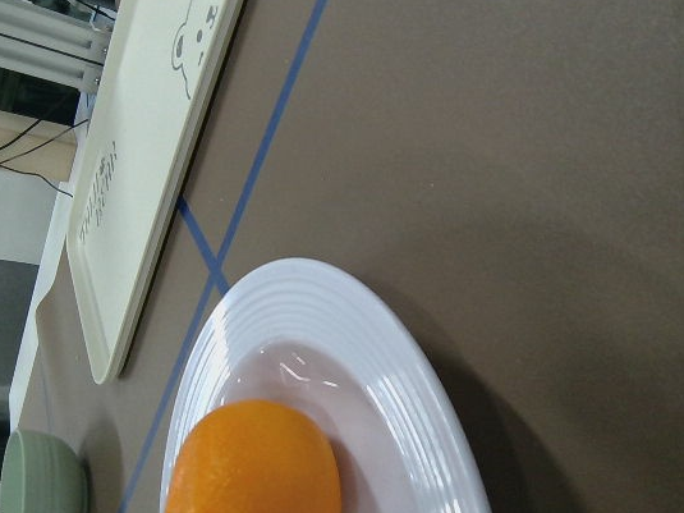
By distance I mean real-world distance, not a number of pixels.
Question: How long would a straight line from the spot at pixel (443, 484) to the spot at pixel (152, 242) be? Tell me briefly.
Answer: Just about 0.333 meters.

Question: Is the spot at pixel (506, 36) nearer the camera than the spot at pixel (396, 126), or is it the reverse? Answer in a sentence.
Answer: That would be the spot at pixel (506, 36).

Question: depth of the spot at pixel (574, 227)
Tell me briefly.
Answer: About 0.164 meters.

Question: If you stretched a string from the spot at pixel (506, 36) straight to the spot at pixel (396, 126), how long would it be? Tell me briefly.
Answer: approx 0.056 meters

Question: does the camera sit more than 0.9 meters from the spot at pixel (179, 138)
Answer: Nope

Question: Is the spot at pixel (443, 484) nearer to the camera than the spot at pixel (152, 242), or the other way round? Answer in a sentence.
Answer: I'd say the spot at pixel (443, 484).

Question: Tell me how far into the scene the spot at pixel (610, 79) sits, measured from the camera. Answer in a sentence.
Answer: It's 0.161 meters away.

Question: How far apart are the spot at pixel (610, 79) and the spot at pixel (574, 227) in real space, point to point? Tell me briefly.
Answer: Somewhere around 0.041 meters.

